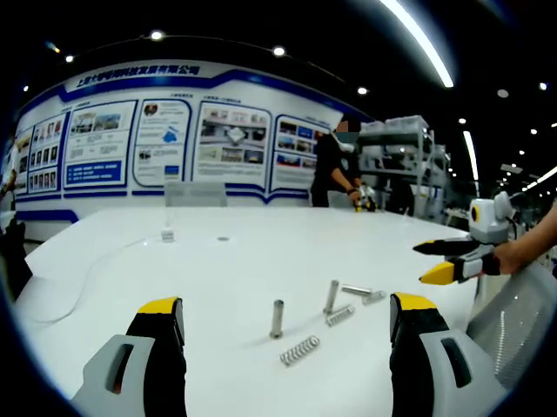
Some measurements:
* **d(the pins at pixel (277,319), the spot at pixel (212,96)):** 2.4 metres
* **range the spot at pixel (415,161) to the spot at pixel (399,138):** 0.5 metres
* **larger camera distance the pins at pixel (277,319) or the spot at pixel (291,125):** The spot at pixel (291,125)
* **spatial distance the spot at pixel (291,125) to the spot at pixel (242,77):** 1.0 metres
* **the spot at pixel (399,138) depth:** 2.2 metres
* **the spot at pixel (242,77) range from camera:** 1.9 metres
* **camera-to-spot at pixel (212,96) distance:** 1.8 metres
